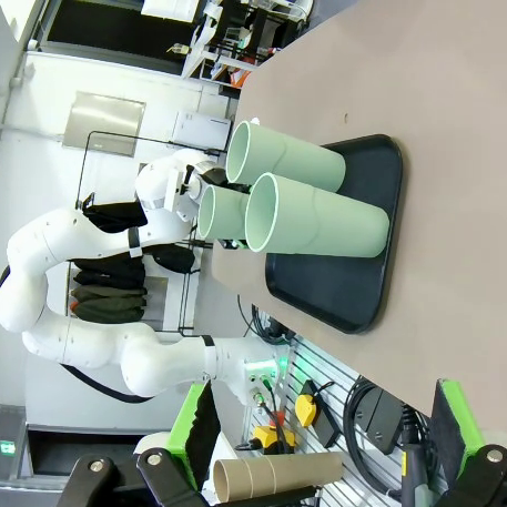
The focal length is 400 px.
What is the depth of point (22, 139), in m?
3.266
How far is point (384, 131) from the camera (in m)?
0.509
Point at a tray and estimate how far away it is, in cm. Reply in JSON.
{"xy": [338, 291], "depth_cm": 56.7}
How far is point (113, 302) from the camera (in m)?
3.642
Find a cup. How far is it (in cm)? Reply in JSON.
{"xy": [260, 150], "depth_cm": 49.7}
